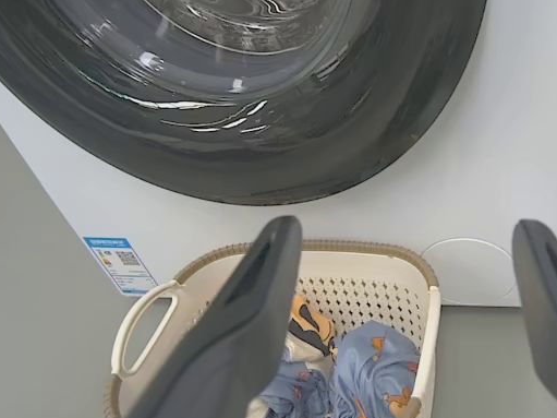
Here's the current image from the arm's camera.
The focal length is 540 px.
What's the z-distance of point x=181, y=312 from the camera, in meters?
0.598 m
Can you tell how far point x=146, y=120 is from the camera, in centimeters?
51.1 cm
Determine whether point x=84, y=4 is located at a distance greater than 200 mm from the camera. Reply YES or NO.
YES
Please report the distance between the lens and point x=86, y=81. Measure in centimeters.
51.1 cm
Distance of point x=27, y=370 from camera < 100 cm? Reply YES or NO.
YES
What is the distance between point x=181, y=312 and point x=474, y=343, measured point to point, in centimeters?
31.1 cm
